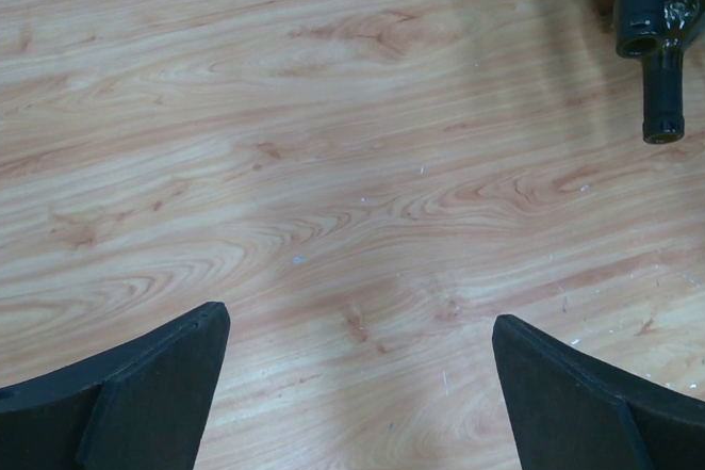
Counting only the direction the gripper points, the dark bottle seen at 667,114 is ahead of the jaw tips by 0.254 meters.
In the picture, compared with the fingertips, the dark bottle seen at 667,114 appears higher.
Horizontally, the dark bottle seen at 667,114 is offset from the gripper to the right.
